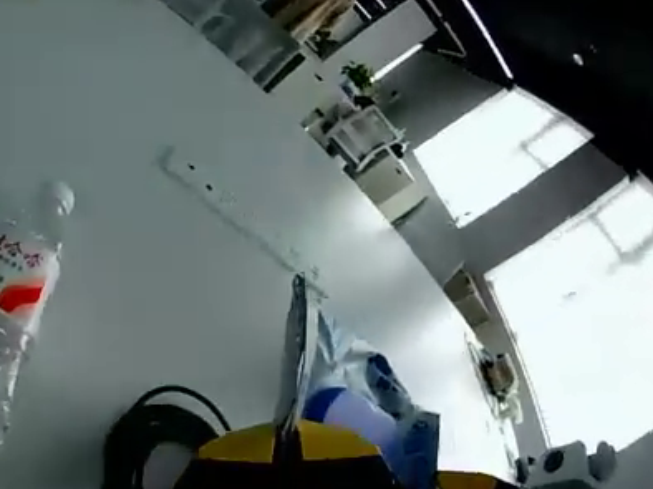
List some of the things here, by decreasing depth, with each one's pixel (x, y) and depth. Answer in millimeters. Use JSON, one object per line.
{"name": "green potted plant", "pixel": [360, 78], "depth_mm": 3278}
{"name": "white chair", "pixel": [358, 136], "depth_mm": 3147}
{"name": "clear plastic ruler", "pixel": [214, 194], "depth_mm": 416}

